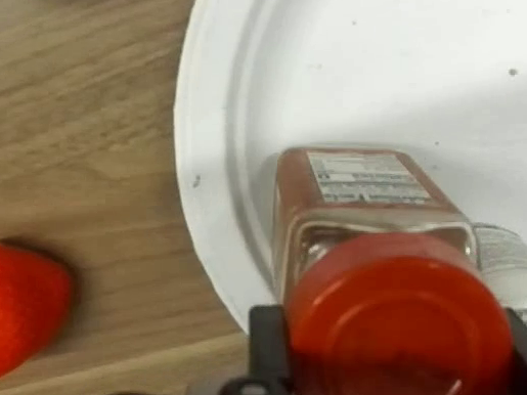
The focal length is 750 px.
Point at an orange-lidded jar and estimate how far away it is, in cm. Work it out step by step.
Position in the image: (401, 340)
Endpoints: (286, 312), (479, 277)
Size in pixels = sqrt((479 - 286)**2 + (312 - 277)**2) = 196 px
Physical size ~ 3.7 cm
Depth = focal length * physical size / size in pixels = 750 * 3.7 / 196 = 14.2 cm
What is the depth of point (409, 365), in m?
0.14
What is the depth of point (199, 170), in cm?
23.4
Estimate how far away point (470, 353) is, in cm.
14.5
